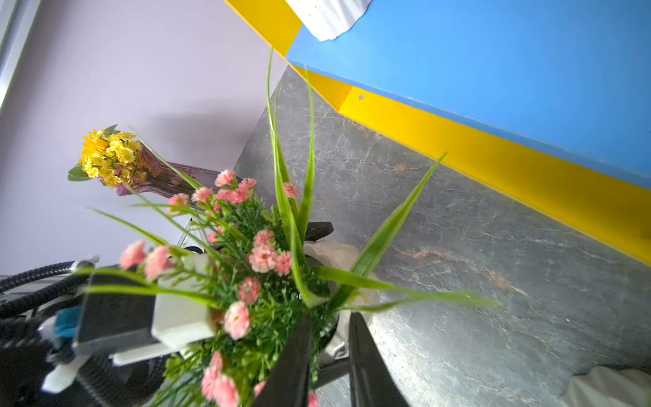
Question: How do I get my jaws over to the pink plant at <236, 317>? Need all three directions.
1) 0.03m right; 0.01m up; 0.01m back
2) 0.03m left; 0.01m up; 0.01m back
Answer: 2

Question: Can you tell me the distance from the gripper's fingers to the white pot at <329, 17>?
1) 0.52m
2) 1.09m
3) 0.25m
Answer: 3

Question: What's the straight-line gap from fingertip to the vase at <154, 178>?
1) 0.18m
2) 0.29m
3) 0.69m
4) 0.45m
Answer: 4

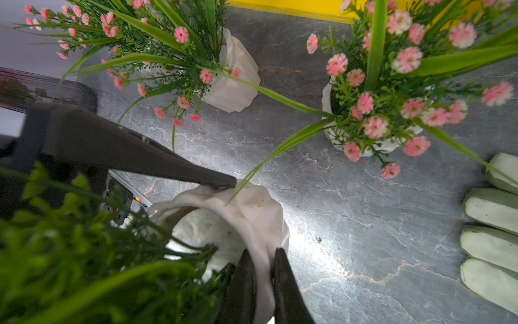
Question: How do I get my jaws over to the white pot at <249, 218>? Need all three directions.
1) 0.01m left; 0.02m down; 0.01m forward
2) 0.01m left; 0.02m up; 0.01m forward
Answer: 2

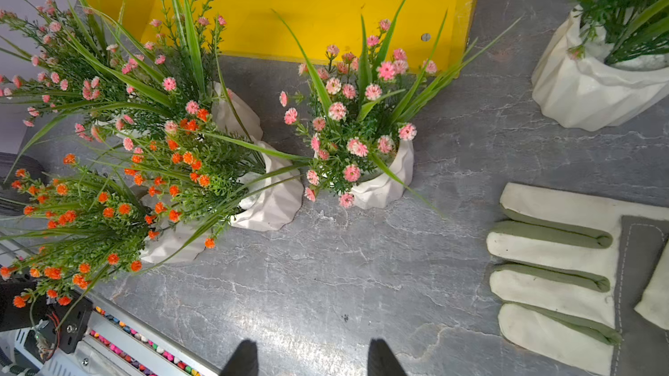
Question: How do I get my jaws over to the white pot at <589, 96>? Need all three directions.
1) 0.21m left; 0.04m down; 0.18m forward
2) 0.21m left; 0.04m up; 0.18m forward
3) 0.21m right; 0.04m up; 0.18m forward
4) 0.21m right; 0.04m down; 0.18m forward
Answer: 3

